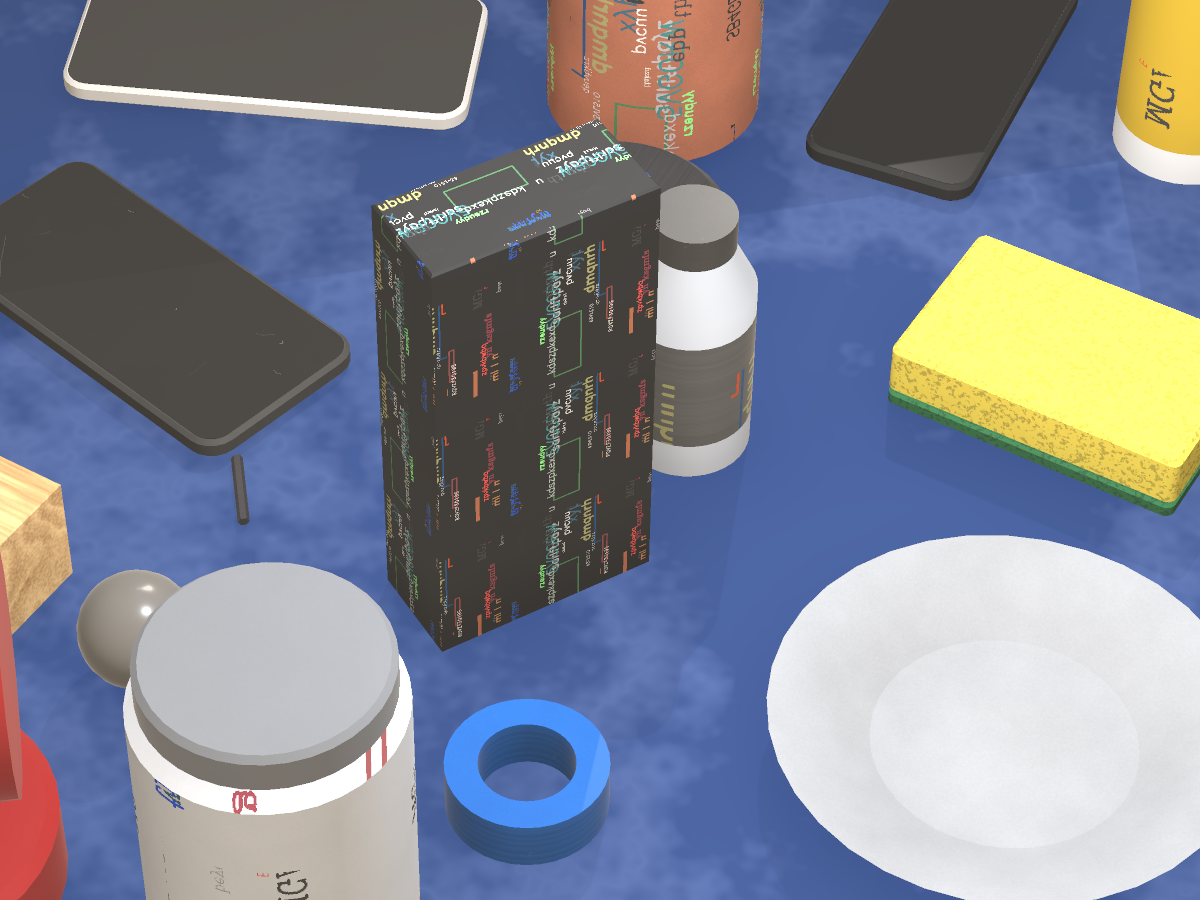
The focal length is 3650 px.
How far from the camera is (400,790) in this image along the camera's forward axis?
1.07 meters

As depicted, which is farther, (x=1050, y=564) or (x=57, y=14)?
(x=57, y=14)

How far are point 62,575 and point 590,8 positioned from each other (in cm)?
29.5

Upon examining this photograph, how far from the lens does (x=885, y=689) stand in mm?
1218

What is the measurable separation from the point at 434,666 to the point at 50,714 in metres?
0.13

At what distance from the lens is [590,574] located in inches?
49.14

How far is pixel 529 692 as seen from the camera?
1220mm

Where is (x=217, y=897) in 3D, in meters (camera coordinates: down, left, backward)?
(0.131, 0.112, -1.064)

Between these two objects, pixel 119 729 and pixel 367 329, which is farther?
pixel 367 329

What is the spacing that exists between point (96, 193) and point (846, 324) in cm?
28.8

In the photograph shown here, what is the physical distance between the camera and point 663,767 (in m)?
1.20

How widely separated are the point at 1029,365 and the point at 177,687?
38.5cm

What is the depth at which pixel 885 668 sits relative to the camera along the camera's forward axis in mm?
1222

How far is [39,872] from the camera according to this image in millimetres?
1126

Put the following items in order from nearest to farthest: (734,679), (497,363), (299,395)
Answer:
1. (497,363)
2. (734,679)
3. (299,395)

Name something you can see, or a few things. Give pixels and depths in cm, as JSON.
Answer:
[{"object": "bottle", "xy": [702, 334], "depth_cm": 124.2}]

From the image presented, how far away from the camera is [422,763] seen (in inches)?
47.18

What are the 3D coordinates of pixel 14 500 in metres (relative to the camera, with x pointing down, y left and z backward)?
(0.017, 0.196, -1.217)
